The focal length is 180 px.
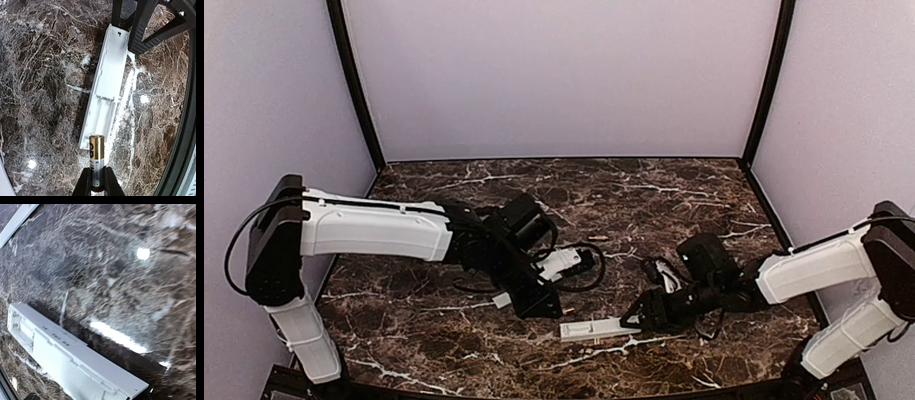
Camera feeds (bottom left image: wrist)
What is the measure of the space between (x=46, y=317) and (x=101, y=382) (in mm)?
94

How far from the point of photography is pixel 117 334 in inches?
4.30

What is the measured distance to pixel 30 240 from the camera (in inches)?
7.27

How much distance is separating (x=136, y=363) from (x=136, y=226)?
81 mm

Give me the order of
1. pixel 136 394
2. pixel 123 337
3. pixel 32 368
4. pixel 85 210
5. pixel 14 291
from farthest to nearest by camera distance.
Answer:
pixel 14 291, pixel 32 368, pixel 85 210, pixel 123 337, pixel 136 394

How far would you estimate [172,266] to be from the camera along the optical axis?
0.09 m

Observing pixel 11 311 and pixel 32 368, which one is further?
pixel 32 368

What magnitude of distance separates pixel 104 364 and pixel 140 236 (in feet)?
0.25

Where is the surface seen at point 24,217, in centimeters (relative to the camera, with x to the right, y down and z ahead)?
(-8.8, -10.4, 19.0)

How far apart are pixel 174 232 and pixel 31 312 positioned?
13.2 cm

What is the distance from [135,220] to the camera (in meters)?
0.10

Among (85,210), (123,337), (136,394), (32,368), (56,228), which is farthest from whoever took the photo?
(32,368)

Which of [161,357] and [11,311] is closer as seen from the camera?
[161,357]

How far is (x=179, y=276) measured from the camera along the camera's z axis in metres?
0.08

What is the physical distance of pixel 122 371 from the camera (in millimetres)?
95

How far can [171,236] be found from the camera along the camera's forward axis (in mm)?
85

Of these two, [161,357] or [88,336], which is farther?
[88,336]

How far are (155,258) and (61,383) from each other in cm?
9.7

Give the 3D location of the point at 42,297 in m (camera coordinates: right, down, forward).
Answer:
(-0.053, -0.004, 0.165)

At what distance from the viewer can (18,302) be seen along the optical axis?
0.20 m

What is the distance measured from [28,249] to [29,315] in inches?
3.23

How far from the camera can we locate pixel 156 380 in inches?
3.57

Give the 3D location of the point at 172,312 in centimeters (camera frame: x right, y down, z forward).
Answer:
(3.8, 0.5, 8.6)
